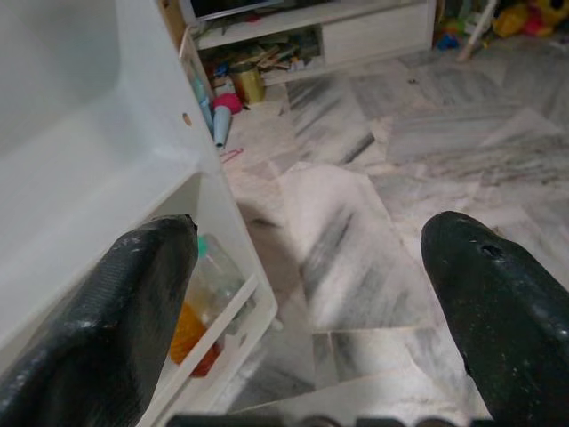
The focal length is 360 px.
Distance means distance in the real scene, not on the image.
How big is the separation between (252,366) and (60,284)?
0.640m

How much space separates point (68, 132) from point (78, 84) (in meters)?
0.047

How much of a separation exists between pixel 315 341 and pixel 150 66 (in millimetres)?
734

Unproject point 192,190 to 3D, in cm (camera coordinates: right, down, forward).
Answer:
(-11.5, -2.7, 43.6)

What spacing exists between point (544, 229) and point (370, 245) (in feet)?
1.552

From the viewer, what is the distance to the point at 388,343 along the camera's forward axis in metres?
0.852

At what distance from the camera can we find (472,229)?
0.284ft

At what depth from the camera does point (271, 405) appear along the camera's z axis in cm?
80.2

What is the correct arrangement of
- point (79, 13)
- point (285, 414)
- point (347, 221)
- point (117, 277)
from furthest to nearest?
point (347, 221) → point (285, 414) → point (79, 13) → point (117, 277)

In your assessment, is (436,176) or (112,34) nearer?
(112,34)

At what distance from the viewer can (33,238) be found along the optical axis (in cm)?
34.2

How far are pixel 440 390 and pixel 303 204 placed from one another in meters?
0.674

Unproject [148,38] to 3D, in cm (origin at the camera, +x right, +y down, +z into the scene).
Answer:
(-12.3, -15.3, 31.6)

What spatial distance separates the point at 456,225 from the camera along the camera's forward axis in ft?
0.300

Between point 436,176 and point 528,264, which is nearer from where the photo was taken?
point 528,264

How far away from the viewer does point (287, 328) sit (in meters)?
0.919

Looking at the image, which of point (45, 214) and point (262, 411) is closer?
point (45, 214)

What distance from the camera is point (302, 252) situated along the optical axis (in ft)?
3.546

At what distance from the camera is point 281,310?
957 millimetres

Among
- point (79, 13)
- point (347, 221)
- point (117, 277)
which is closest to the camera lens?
point (117, 277)

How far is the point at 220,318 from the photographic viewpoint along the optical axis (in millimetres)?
518

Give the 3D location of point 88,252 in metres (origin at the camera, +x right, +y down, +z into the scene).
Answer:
(-0.186, 0.036, 0.336)

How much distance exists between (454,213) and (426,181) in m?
1.187
